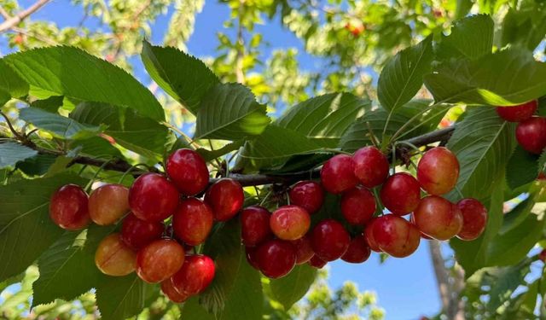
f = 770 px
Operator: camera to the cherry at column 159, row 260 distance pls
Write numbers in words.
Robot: Thirty-three centimetres
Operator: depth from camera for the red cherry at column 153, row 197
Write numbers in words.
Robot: Thirty-three centimetres
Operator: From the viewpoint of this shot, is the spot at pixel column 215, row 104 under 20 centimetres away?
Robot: No
